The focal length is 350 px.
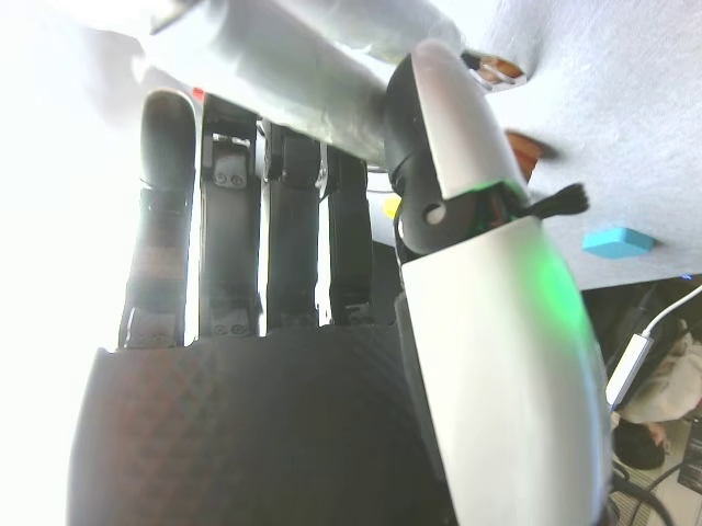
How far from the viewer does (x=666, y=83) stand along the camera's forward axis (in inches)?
6.54

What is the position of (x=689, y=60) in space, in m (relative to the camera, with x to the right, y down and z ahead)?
(0.157, -0.104, 0.150)

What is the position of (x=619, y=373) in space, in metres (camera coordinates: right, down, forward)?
(0.290, 0.099, 0.367)

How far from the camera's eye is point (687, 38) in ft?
0.463

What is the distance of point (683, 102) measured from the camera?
0.567 ft

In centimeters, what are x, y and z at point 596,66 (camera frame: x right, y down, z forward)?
(12.6, -11.2, 17.2)

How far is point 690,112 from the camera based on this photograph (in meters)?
0.177

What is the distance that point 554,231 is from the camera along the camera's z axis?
397 mm

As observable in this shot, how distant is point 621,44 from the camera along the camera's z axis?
0.155 metres

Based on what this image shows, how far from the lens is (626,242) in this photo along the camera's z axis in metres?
0.332

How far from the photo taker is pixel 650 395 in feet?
3.875

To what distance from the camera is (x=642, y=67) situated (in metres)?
0.163

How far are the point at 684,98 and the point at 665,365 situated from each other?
1.426m
